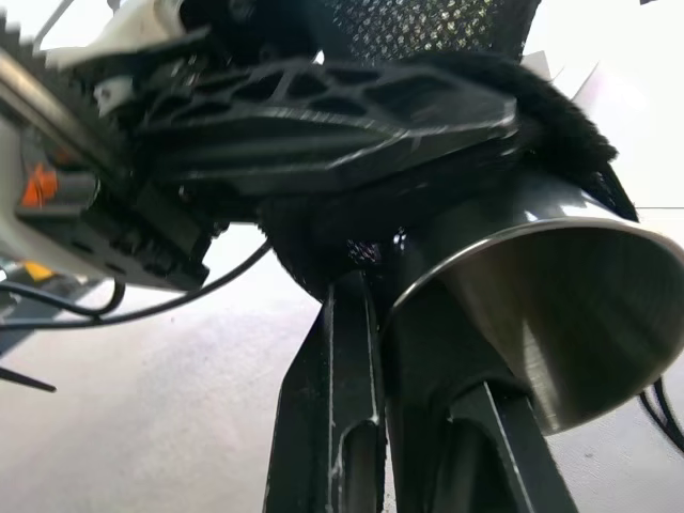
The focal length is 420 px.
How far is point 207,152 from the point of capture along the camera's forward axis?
0.079 metres

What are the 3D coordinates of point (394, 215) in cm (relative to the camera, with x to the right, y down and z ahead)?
(1.0, -0.7, 7.2)

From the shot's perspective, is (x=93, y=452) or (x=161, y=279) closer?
(x=161, y=279)

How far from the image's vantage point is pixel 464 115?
0.203 feet

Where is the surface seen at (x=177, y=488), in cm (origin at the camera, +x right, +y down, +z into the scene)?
(-7.9, 11.4, 20.7)

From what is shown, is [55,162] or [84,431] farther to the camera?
[84,431]

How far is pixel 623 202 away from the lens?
75 millimetres

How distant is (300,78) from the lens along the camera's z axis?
0.248 ft

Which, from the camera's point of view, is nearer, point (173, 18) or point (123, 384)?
point (173, 18)

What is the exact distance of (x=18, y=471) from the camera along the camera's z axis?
286 millimetres

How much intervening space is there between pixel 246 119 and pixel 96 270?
5.6cm

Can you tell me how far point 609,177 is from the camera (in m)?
0.076

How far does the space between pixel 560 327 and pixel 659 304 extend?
28 mm

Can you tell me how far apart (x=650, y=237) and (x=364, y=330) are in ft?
0.168

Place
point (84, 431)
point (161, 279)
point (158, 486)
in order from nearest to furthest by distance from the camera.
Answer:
1. point (161, 279)
2. point (158, 486)
3. point (84, 431)

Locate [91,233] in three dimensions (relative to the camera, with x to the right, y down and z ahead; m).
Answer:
(-0.047, -0.004, 0.080)

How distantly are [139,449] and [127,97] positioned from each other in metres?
0.222

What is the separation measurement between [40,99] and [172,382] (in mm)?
247

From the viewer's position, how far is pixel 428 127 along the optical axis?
2.42 inches

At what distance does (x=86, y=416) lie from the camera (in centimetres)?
30.2

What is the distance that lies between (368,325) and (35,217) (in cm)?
6.9

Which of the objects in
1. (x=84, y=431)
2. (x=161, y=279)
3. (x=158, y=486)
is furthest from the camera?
(x=84, y=431)

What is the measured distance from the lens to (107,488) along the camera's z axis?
0.232 metres
